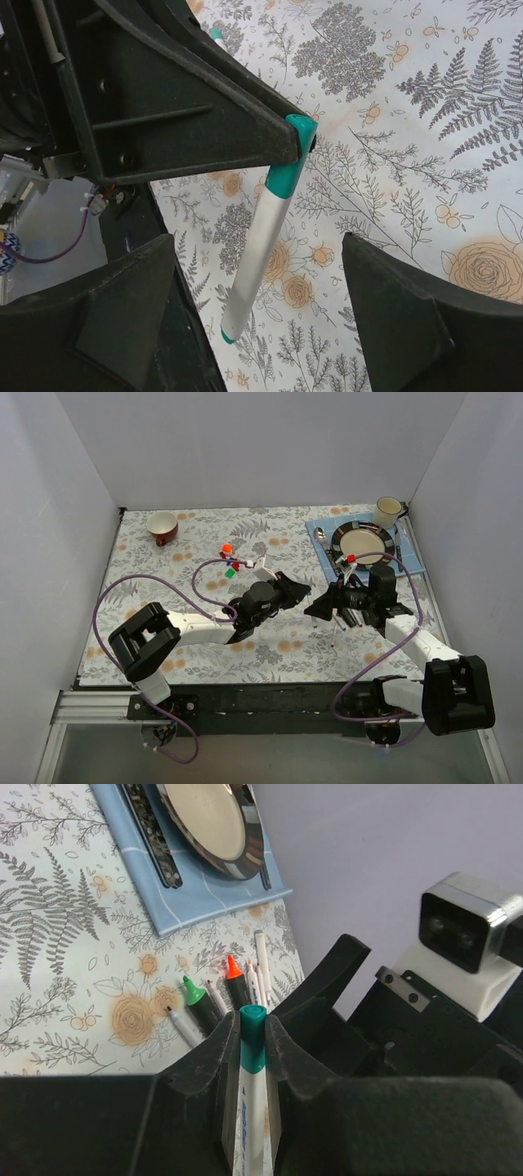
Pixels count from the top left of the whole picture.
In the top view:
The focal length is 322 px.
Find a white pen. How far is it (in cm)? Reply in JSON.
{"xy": [255, 257], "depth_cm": 13.8}
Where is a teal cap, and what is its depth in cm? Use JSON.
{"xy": [288, 167], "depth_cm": 12.0}
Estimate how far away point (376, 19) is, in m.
0.305
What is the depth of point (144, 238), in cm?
45.6
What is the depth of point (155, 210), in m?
0.460
